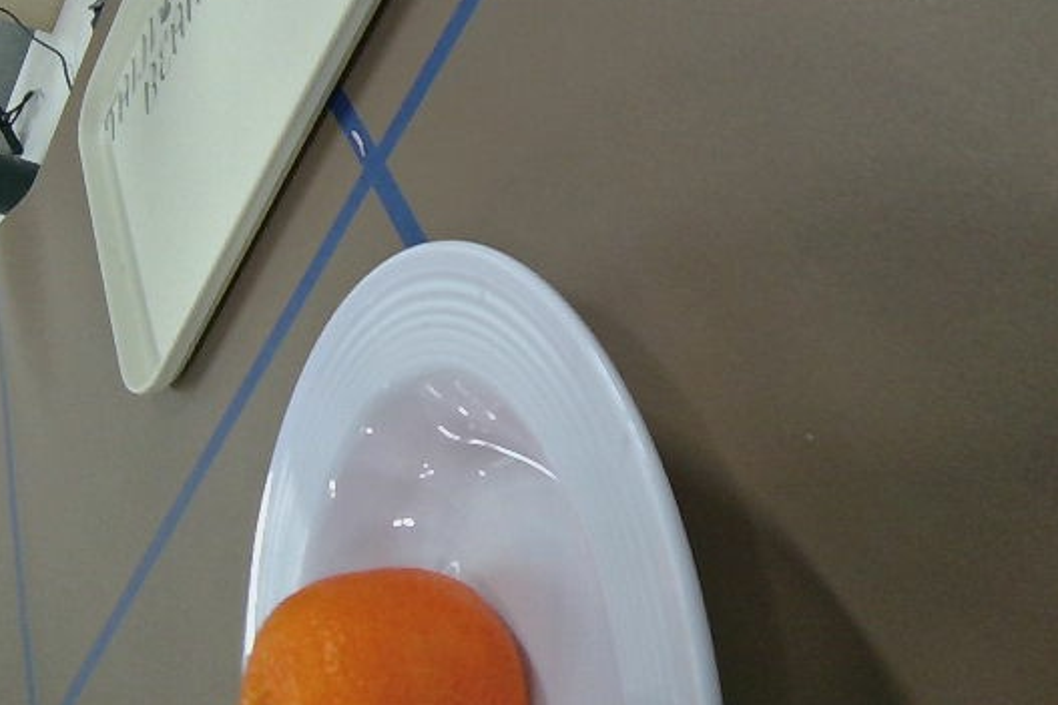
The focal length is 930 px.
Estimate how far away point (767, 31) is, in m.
0.223
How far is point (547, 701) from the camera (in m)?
0.207
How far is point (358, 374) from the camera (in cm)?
24.3
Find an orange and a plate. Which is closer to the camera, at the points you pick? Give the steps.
Orange: pixel (382, 679), depth ~ 19.2 cm
Plate: pixel (462, 436), depth ~ 23.1 cm
Depths: 19.2 < 23.1
Closer to the camera: orange
